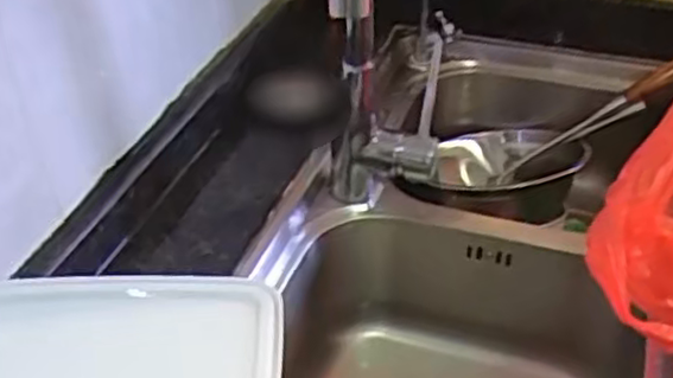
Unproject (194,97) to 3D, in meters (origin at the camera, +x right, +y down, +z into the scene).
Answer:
(-0.153, -0.097, 0.897)

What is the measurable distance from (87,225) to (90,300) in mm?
149

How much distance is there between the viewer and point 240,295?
0.599m

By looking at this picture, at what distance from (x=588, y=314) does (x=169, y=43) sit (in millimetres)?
691

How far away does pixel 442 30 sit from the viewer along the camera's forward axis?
107.6 cm

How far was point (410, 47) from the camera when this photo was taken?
1108mm

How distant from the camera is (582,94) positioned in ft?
3.504

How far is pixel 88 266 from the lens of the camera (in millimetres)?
717

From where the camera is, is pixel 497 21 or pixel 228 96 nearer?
pixel 228 96

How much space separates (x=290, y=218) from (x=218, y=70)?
22.0 centimetres

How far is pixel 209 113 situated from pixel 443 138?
341 mm

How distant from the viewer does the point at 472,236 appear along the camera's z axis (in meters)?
0.822

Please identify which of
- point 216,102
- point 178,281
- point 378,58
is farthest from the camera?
point 378,58

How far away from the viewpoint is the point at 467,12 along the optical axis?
110.2 centimetres

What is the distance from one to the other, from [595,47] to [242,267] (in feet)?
1.963

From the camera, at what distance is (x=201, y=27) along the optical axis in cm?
117.7

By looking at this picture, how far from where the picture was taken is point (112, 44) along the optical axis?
3.562 feet

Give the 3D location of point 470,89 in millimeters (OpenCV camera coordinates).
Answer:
(178, -131, 1087)

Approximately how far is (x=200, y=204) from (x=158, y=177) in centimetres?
4.8

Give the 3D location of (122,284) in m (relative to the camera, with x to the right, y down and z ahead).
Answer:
(-0.157, 0.072, 0.607)

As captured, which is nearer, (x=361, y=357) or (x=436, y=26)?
(x=361, y=357)

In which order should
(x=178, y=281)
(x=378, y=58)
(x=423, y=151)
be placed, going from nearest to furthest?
(x=178, y=281) → (x=423, y=151) → (x=378, y=58)

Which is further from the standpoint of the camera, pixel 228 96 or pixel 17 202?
pixel 228 96
